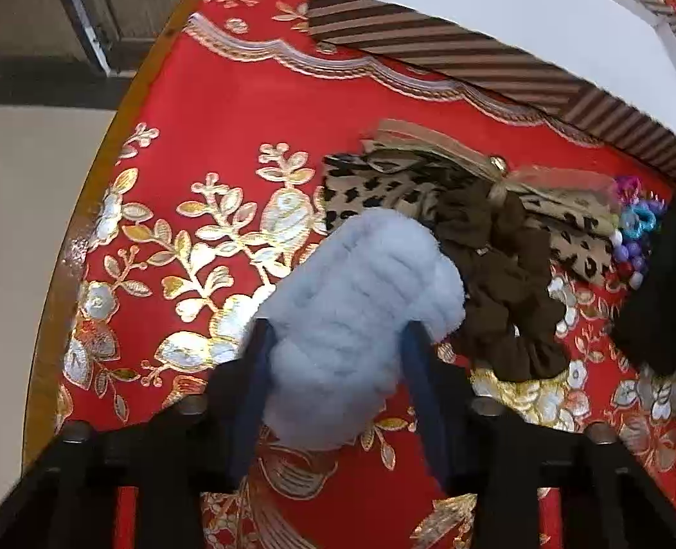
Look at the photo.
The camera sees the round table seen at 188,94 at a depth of 16.0 cm.
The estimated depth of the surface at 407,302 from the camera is 11.5 cm.
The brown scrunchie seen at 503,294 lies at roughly 13.3 cm from the camera.
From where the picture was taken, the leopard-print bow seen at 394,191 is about 16.1 cm away.
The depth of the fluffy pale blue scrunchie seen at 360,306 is 11.2 cm.
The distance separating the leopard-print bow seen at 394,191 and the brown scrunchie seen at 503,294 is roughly 6.2 cm.
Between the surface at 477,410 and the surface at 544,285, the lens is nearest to the surface at 477,410.
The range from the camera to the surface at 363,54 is 18.8 cm.
